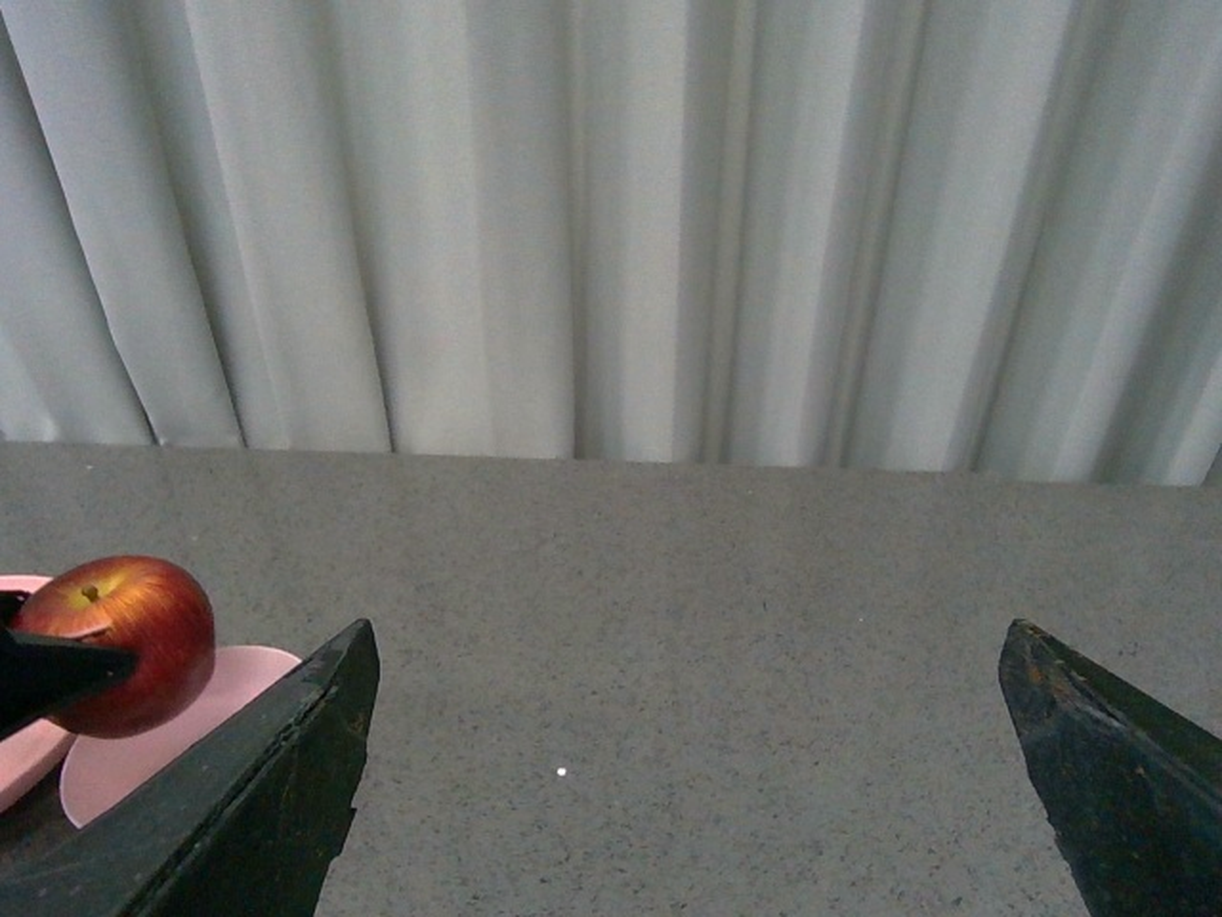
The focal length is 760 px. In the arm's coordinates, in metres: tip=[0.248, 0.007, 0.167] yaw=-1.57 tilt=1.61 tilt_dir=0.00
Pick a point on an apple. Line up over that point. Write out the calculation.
Apple: pixel (125, 640)
Spot straight below the gripper: below the image
Offset right in the image ≈ -0.197 m
Offset up in the image ≈ 0.147 m
Image right, in the arm's axes = (cos(yaw), sin(yaw)) = (cos(-1.57), sin(-1.57)) = (0.001, -1.000)
Image up, in the arm's axes = (-sin(yaw), cos(yaw)) = (1.000, 0.001)
Move = offset right × image right + offset up × image up = -0.197 × (0.001, -1.000) + 0.147 × (1.000, 0.001) = (0.147, 0.197) m
Target = tip + move = (0.248, 0.007) + (0.147, 0.197) = (0.395, 0.204) m
Length of the move = √(0.147² + 0.197²) = 0.246 m
Lined up before moving (within 0.02 m)? 0.246 ≥ 0.02, so no
